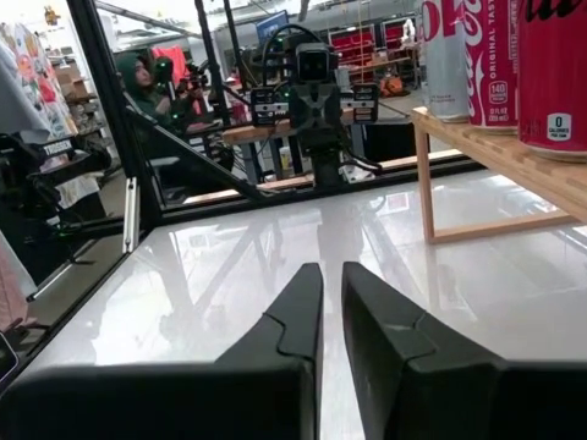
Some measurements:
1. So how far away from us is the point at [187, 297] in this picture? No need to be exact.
20 inches.
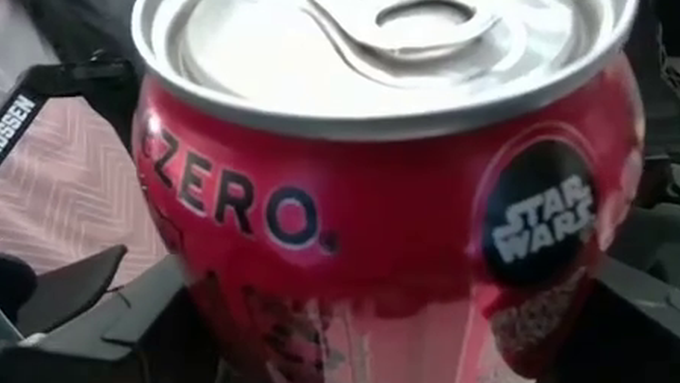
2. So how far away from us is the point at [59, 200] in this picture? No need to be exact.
79 inches.
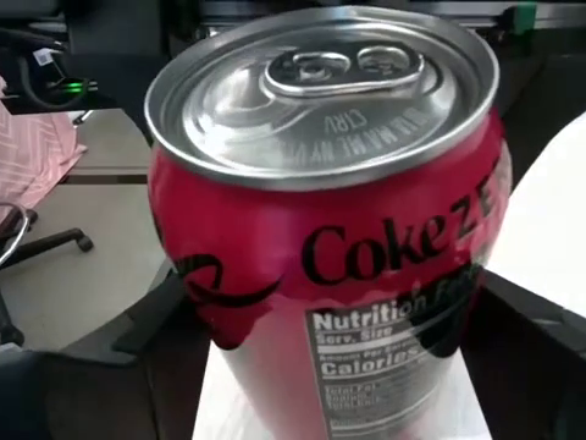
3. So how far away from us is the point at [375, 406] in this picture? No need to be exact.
3 inches.
